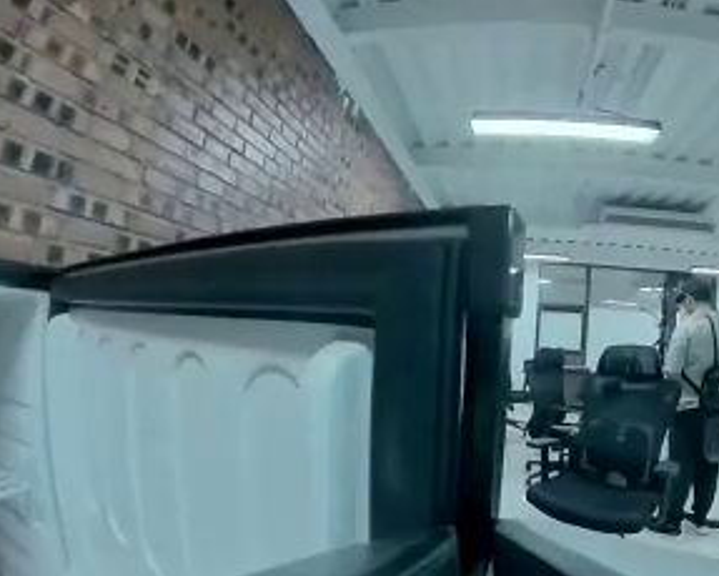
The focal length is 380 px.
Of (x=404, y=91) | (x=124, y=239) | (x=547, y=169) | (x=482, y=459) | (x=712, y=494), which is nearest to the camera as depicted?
(x=482, y=459)

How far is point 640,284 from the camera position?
377.0 centimetres

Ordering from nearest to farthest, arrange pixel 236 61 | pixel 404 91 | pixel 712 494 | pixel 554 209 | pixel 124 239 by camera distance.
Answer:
pixel 124 239 < pixel 236 61 < pixel 712 494 < pixel 404 91 < pixel 554 209

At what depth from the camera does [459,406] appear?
3.82 inches

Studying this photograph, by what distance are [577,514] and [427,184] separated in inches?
135.41

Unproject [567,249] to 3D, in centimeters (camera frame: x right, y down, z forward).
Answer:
(245.3, -51.3, 409.1)

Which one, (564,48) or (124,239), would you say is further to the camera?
(564,48)

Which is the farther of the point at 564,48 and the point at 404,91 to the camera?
the point at 404,91

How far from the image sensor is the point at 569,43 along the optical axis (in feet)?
6.030

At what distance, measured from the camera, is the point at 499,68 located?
2.258 meters

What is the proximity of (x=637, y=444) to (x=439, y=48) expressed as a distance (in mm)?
2571

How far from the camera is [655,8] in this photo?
1320 mm

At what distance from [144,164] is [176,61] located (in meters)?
0.326

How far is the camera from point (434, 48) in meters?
2.212

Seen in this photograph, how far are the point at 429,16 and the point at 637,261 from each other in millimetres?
3693

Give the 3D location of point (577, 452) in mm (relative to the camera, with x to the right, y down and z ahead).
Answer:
(1093, 855, 1623)

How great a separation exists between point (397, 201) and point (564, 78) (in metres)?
1.540

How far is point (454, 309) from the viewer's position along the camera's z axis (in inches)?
3.93

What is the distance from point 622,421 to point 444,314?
6.534 ft

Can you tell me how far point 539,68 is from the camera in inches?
84.15

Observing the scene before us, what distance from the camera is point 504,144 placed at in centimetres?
325.9

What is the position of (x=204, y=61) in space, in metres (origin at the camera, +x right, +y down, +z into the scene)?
(-0.517, -0.710, 1.144)

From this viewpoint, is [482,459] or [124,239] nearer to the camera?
[482,459]
